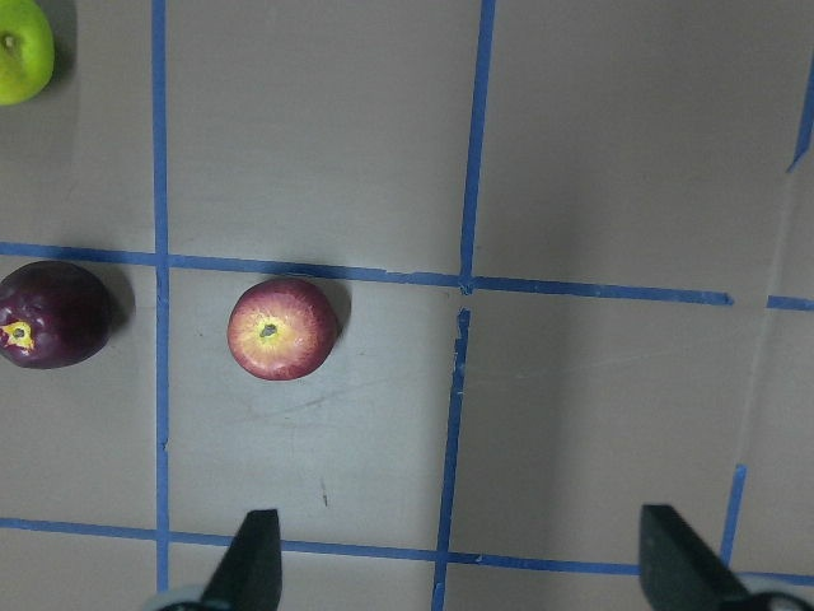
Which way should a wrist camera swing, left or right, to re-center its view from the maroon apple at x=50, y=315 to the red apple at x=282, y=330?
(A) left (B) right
(B)
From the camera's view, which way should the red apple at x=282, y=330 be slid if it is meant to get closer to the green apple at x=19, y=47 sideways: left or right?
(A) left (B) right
(A)
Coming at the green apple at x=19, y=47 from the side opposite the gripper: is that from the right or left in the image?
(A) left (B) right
(A)
